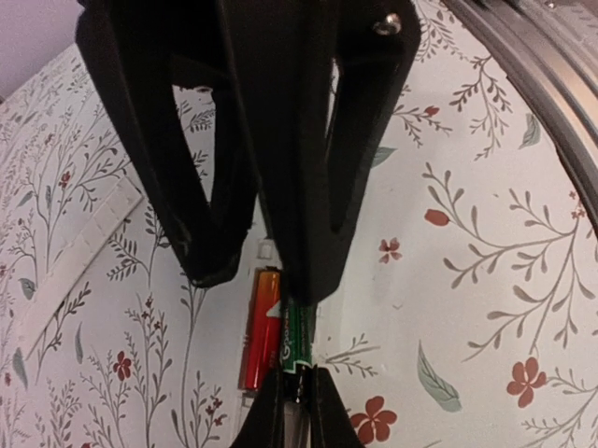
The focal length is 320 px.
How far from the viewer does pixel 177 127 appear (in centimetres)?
6.8

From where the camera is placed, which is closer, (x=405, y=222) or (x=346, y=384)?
(x=346, y=384)

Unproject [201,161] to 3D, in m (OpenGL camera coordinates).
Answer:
(-0.054, 0.034, -0.174)

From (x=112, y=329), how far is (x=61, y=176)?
0.498 ft

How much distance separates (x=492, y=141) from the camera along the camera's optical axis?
135mm

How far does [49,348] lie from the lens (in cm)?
15.1

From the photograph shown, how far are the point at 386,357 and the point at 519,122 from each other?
0.443 ft

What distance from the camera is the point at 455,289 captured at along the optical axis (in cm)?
11.4

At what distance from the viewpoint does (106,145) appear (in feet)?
0.686

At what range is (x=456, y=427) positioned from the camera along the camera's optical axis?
93 mm

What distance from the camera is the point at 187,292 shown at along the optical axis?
14.3 centimetres

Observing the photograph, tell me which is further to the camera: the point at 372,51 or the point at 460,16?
the point at 460,16

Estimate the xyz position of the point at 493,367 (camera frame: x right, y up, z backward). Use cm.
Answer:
(7.6, -5.7, -9.8)

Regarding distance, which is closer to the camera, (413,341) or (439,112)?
(413,341)

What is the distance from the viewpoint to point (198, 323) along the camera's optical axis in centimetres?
13.6

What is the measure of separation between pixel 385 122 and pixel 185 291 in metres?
0.118

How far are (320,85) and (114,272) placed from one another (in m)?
0.165

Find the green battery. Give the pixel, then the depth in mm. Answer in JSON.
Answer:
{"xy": [297, 336], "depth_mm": 94}

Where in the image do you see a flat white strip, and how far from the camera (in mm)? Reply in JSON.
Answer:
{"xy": [89, 238], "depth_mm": 173}
